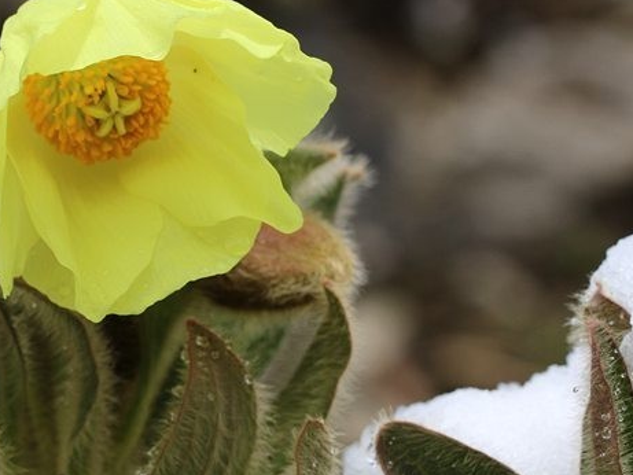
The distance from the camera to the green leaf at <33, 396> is 52.2 cm.
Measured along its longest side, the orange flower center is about 3.1 cm.
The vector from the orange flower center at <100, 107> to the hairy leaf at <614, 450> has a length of 13.7 cm.
